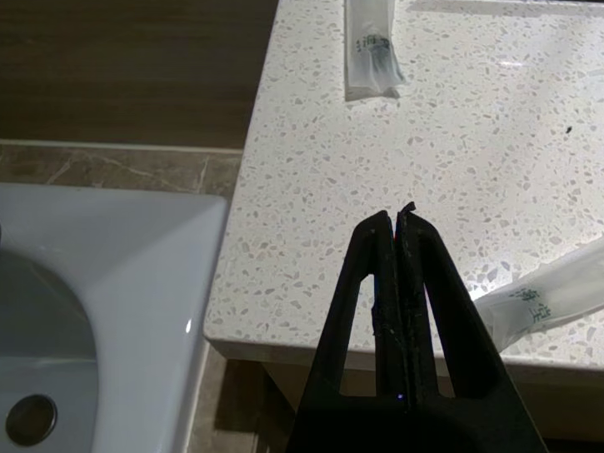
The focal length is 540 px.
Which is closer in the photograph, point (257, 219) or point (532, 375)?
point (532, 375)

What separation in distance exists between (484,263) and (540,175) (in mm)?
66

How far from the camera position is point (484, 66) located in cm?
33.8

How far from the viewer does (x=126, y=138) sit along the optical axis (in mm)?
671

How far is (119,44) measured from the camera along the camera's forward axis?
0.54m

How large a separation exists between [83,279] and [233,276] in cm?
33.6

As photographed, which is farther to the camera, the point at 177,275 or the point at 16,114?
the point at 16,114

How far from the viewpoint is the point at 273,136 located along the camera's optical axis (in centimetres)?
32.8

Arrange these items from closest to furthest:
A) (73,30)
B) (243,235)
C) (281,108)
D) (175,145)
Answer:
(243,235) < (281,108) < (73,30) < (175,145)

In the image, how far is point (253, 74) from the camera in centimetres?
54.3

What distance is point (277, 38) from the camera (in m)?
0.37

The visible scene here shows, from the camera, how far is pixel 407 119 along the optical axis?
12.74 inches

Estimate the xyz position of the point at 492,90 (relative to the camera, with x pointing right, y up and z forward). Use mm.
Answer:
(118, 84, 327)

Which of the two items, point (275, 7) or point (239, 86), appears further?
point (239, 86)

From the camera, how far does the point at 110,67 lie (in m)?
0.57

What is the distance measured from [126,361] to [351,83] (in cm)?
34.3

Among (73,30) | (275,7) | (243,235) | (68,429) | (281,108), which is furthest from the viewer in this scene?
(68,429)

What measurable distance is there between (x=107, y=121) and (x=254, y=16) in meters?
0.26

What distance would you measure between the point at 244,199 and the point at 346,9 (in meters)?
0.15

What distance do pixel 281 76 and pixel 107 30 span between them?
0.831ft

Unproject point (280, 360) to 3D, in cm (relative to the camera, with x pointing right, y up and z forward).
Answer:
(-1.1, -7.0, 28.2)

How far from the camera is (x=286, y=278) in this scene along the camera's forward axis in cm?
28.1

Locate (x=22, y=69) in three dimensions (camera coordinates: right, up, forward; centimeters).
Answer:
(-28.8, 16.2, 59.3)
